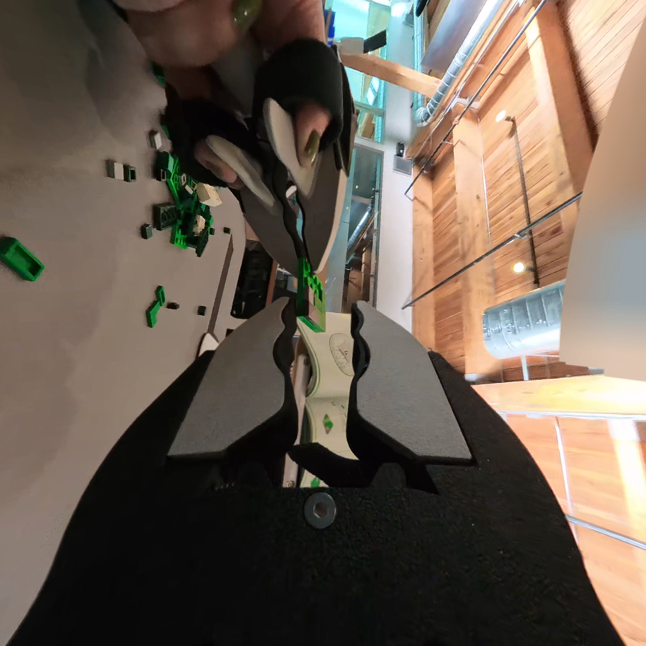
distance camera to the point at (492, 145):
393 centimetres.
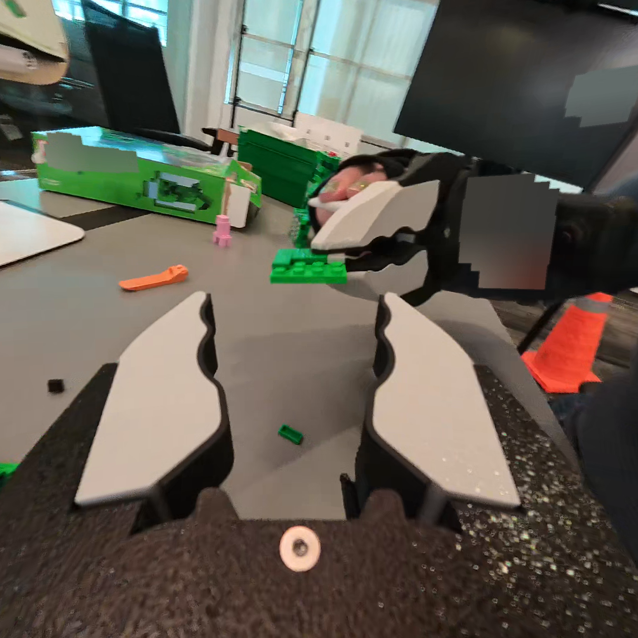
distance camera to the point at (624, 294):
371 centimetres.
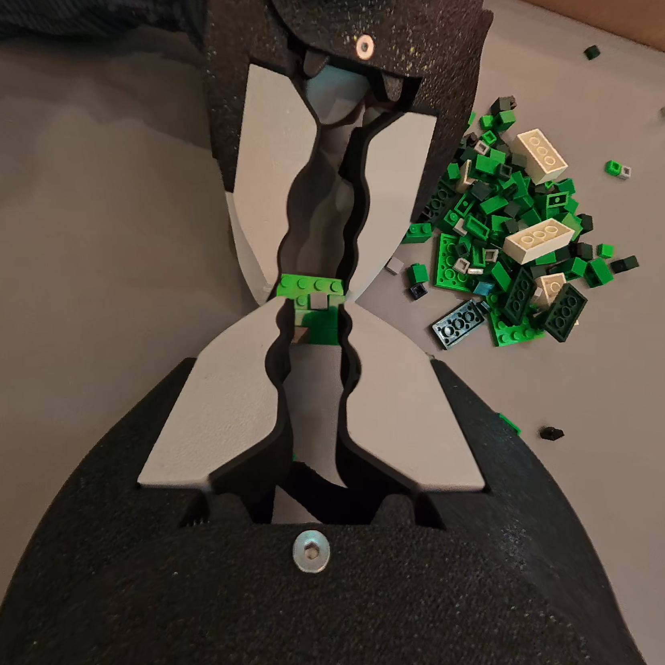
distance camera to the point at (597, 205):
23 centimetres.
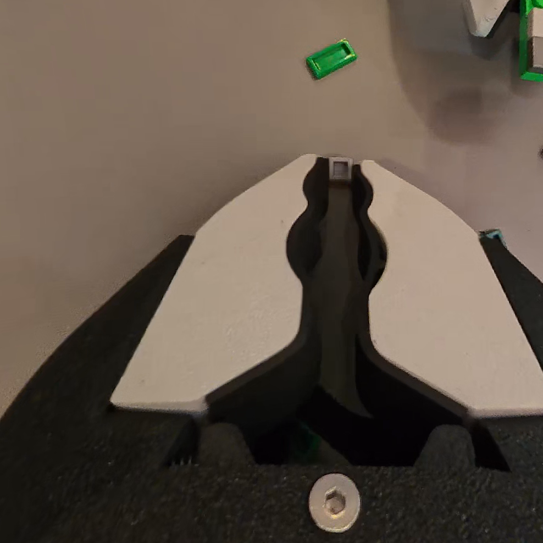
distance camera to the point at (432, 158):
14 centimetres.
